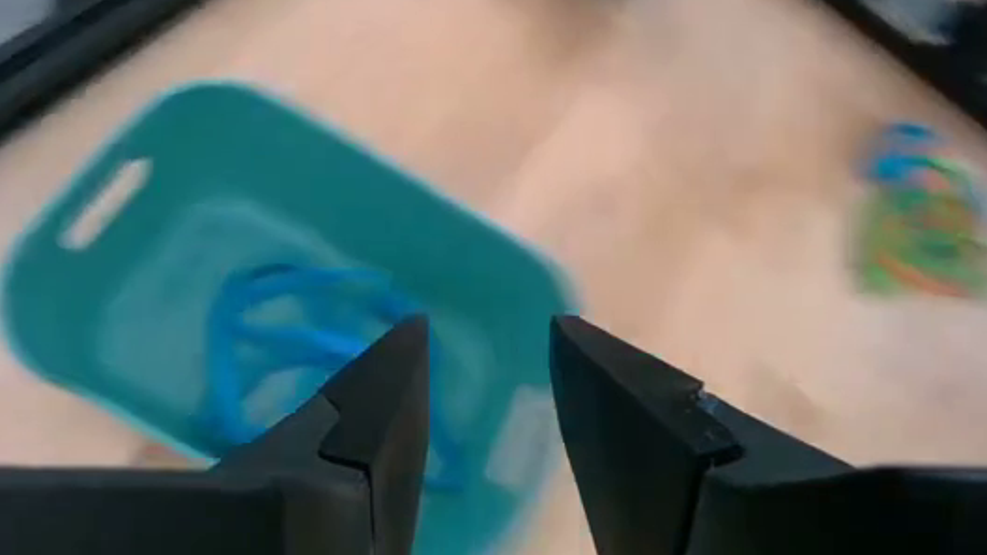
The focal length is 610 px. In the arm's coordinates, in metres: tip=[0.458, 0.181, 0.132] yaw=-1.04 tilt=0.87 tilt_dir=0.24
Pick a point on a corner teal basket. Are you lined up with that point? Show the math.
Corner teal basket: at (262, 193)
Where the gripper would land if lowered straight down: (352, 452)
Error right in the image ≈ -0.044 m
Error up in the image ≈ 0.089 m
Image right, in the arm's axes = (cos(yaw), sin(yaw)) = (cos(-1.04), sin(-1.04)) = (0.506, -0.862)
Image up, in the arm's axes = (-sin(yaw), cos(yaw)) = (0.862, 0.506)
Move = error right * image right + error up * image up = -0.044 * (0.506, -0.862) + 0.089 * (0.862, 0.506) = (0.054, 0.083) m
Goal = tip + move = (0.458, 0.181) + (0.054, 0.083) = (0.512, 0.264) m
Length of the move = sqrt(0.054^2 + 0.083^2) = 0.099 m
Lined up (within 0.02 m)? 0.099 >= 0.02, so no
